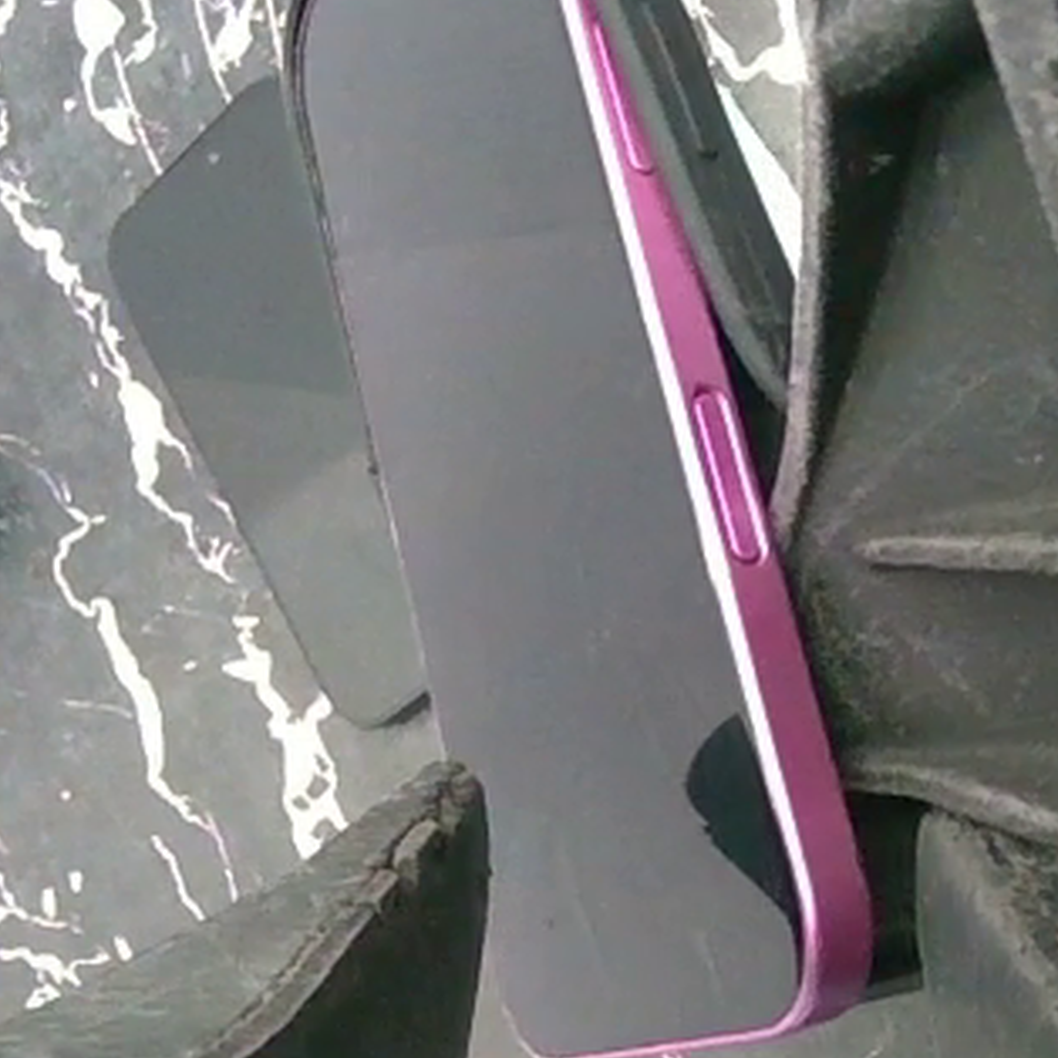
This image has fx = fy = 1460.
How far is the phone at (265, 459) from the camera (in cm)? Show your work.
Real size: about 13.2 cm
Edge pixels: (193, 144), (315, 676)
Size in pixels = sqrt((315 - 193)^2 + (676 - 144)^2) = 546 px
Depth = focal length * real size / size in pixels = 1460 * 13.2 / 546 = 35.3 cm
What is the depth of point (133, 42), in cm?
37.1
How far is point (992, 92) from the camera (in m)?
0.098
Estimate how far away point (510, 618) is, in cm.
17.0
